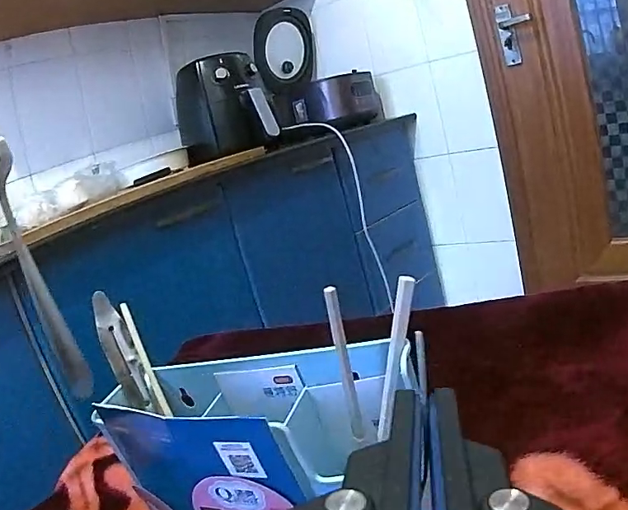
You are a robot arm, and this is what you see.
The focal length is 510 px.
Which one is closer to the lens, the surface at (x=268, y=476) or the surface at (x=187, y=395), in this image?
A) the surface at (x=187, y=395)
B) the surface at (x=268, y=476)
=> B
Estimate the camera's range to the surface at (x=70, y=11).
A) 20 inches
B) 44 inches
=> B
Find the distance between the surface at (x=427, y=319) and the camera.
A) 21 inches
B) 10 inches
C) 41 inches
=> A
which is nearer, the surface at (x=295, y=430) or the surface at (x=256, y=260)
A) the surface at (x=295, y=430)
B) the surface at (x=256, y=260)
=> A
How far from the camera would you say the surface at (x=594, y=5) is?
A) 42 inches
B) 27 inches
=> A
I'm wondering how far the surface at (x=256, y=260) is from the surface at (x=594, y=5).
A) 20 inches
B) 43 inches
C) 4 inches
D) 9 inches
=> B
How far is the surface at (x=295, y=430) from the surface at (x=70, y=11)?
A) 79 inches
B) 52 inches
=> B
